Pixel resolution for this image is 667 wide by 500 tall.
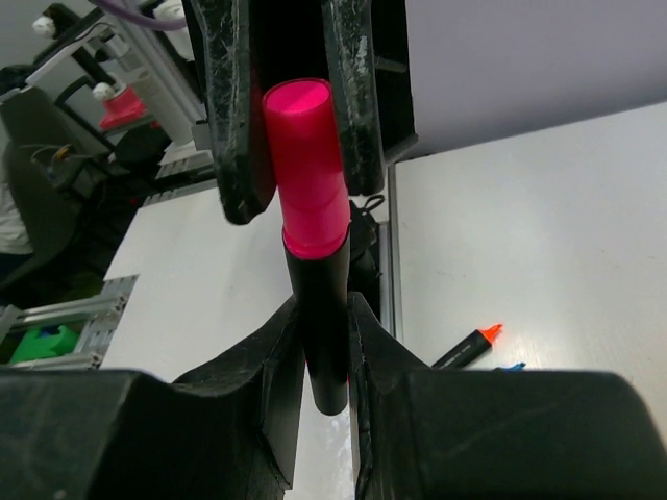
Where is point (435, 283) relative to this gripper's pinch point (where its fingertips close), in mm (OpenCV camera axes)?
(135, 32, 422)

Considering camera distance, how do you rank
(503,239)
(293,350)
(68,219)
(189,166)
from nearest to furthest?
1. (293,350)
2. (503,239)
3. (189,166)
4. (68,219)

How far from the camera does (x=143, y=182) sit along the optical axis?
8.948 ft

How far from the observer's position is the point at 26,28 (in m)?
2.09

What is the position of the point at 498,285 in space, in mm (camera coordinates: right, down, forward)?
(205, 51, 536)

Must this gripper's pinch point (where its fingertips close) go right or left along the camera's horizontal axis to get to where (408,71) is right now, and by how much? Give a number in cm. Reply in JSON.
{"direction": "right", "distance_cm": 2.8}

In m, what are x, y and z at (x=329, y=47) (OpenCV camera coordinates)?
(-0.002, -0.035, 0.071)

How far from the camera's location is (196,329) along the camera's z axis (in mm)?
664

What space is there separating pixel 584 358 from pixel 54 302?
250.2 centimetres

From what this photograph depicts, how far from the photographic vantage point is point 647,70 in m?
0.65

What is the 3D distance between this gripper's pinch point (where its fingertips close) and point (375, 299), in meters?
0.44

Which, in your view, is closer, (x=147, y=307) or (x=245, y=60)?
(x=245, y=60)

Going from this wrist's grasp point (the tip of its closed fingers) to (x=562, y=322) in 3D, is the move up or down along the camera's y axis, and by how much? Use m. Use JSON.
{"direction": "down", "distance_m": 0.070}

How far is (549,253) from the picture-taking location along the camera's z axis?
54.0 cm

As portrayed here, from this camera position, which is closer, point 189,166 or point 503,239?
point 503,239

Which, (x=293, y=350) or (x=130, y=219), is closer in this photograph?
(x=293, y=350)

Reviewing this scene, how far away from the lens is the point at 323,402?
14.1 cm

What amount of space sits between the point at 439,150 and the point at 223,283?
1.550 feet

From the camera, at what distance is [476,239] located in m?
0.59

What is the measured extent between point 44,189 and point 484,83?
1962 mm

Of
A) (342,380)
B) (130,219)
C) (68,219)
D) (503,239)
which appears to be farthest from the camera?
(130,219)

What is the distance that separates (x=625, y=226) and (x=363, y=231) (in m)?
0.34

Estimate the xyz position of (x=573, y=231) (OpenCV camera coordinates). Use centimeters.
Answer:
(31.2, -2.1, 54.9)

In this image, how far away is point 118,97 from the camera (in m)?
1.27

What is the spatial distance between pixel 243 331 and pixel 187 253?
252mm

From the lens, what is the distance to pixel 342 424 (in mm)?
484

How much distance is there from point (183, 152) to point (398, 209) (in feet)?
2.17
